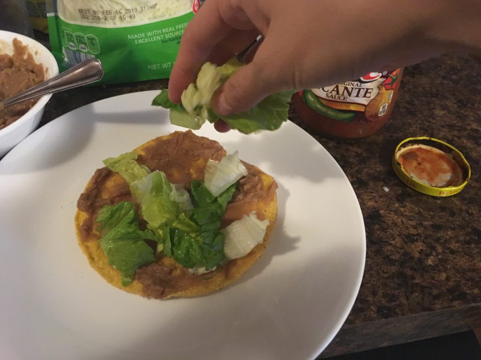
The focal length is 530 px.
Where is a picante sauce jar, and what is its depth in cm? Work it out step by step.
Location: (350, 105)
Edges: (301, 117), (397, 92)
Span in pixels = √((397 − 301)² + (117 − 92)²) = 99 px
True span ≈ 8.4 cm
Distance = focal length × true span / span in pixels = 530 × 8.4 / 99 = 45.0 cm
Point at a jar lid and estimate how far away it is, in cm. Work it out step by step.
Location: (431, 166)
Edges: (394, 153), (468, 180)
Span in pixels = √((468 − 394)² + (180 − 153)²) = 79 px
True span ≈ 6.9 cm
Distance = focal length × true span / span in pixels = 530 × 6.9 / 79 = 46.3 cm
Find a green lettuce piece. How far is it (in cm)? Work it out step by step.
Location: (205, 111)
Edges: (156, 96), (287, 111)
Span in pixels = √((287 − 156)² + (111 − 96)²) = 132 px
True span ≈ 9.4 cm
Distance = focal length × true span / span in pixels = 530 × 9.4 / 132 = 37.7 cm
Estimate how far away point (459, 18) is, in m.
0.269
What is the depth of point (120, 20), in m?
0.480
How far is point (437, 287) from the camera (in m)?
0.397
